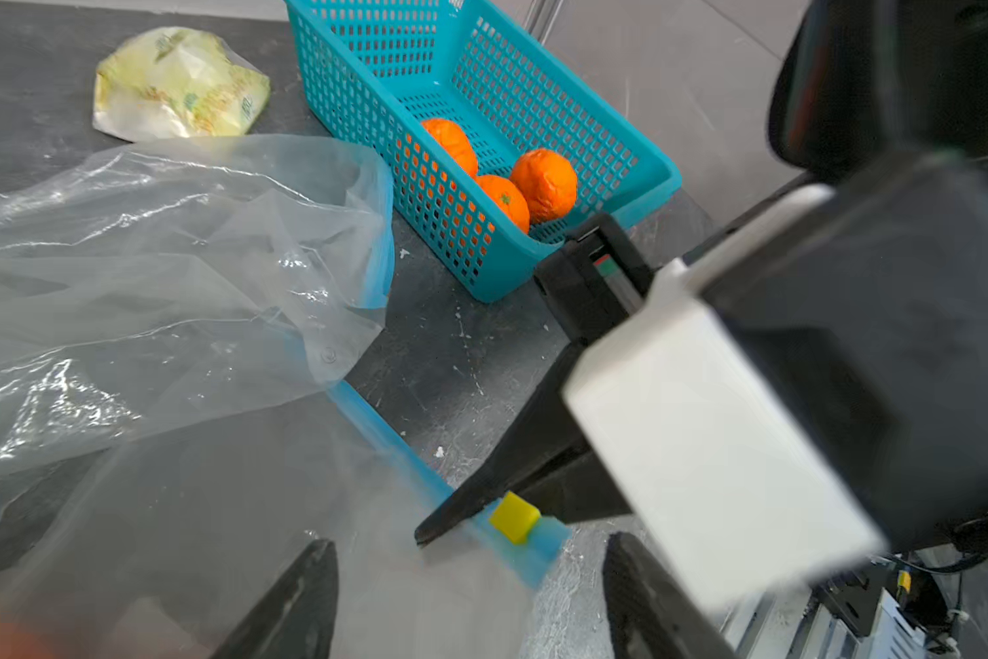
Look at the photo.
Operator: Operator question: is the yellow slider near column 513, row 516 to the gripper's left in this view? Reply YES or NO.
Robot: NO.
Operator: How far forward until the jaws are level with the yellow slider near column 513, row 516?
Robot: Roughly 1.8cm.
